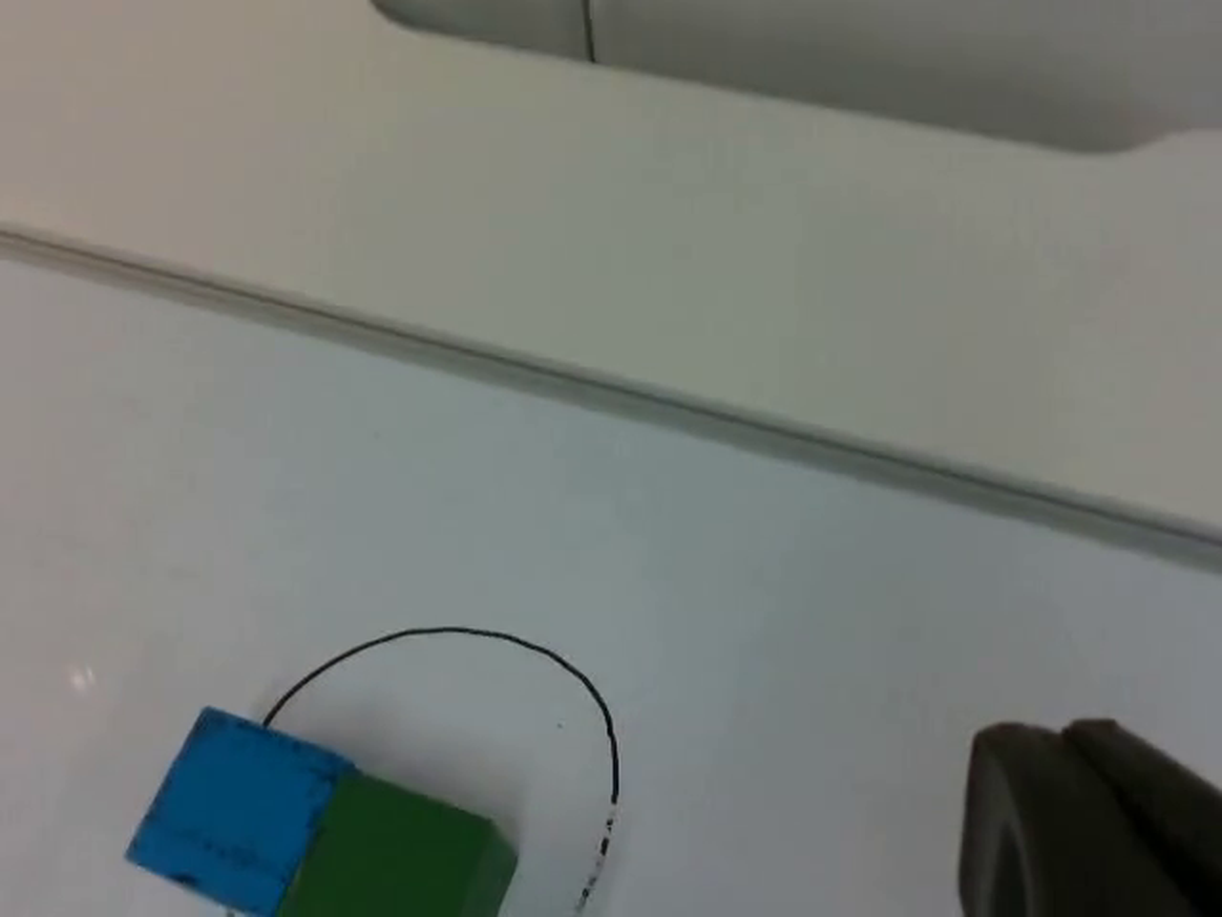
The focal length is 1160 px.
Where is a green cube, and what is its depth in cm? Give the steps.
Position in the image: (396, 851)
Edge pixels: (314, 845), (508, 845)
Size in pixels = 508 − 314 = 194 px
True size ≈ 5.7 cm
Depth = focal length × true size ÷ size in pixels = 1160 × 5.7 ÷ 194 = 34.1 cm
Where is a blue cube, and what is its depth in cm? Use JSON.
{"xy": [226, 830], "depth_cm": 33.8}
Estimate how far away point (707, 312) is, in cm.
48.2
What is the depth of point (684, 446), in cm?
44.9
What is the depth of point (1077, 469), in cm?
43.5
